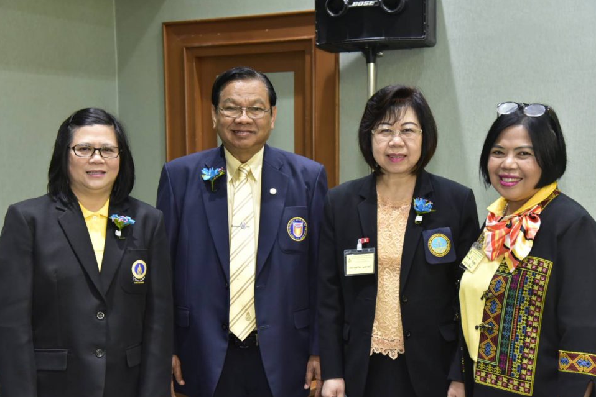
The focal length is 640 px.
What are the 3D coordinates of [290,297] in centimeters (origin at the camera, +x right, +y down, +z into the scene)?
(-3, 35, 224)

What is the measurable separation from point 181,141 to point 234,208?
80.4 inches

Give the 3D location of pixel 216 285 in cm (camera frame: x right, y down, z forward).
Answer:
(-28, 30, 221)

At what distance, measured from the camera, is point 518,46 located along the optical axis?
3298mm

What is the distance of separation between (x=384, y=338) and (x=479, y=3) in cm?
210

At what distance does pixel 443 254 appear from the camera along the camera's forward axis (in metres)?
2.01

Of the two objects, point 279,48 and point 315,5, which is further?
point 279,48

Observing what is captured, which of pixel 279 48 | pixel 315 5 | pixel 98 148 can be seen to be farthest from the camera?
pixel 279 48

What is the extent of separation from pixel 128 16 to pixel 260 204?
2556mm

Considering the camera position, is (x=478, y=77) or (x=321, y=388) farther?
(x=478, y=77)

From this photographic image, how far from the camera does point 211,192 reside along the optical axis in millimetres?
2272

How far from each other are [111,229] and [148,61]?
2525 millimetres

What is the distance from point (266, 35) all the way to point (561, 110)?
175 cm

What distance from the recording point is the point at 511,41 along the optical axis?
3.31 metres

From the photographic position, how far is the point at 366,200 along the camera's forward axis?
6.96 feet

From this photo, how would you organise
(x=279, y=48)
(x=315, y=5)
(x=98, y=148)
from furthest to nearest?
(x=279, y=48) → (x=315, y=5) → (x=98, y=148)

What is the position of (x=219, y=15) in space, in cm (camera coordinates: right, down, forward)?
(-49, -115, 401)

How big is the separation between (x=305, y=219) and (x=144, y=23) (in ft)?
8.25

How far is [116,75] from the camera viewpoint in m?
4.34

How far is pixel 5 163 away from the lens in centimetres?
354

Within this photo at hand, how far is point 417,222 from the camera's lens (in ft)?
6.65

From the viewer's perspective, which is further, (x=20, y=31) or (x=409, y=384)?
(x=20, y=31)

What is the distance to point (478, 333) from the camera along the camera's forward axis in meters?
1.90
